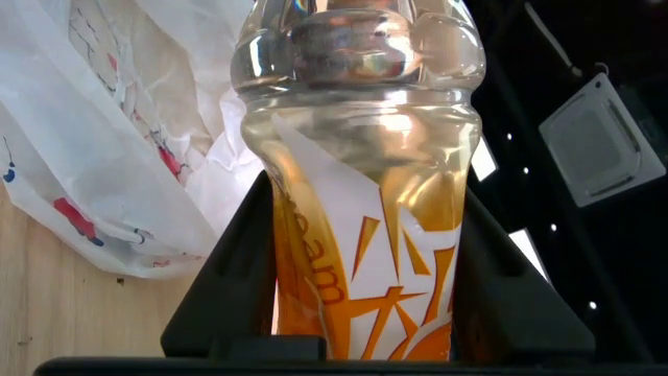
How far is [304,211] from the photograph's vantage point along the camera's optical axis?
8.2cm

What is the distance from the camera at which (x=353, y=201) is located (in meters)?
0.080

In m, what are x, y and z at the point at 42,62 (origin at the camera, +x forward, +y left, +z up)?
(0.126, 0.107, 0.047)

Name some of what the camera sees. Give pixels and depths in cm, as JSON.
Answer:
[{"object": "bag", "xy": [115, 136], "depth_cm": 15.7}, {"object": "bottle", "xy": [364, 209], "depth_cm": 8.0}]

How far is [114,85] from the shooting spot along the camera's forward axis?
243mm

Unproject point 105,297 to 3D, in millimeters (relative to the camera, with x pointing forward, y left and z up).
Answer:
(173, 114, -55)

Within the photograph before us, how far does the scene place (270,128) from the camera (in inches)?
3.20

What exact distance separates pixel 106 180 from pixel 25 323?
0.204 feet

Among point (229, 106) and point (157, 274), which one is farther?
point (229, 106)

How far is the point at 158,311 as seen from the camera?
0.718 feet

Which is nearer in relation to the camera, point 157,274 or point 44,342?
point 44,342

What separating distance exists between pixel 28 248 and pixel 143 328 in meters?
0.085

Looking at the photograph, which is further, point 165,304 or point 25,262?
point 165,304

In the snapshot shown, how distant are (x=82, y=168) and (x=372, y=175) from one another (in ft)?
0.440

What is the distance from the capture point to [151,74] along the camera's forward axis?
1.070 feet

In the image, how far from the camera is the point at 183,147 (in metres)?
0.344

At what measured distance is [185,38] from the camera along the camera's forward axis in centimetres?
34.5
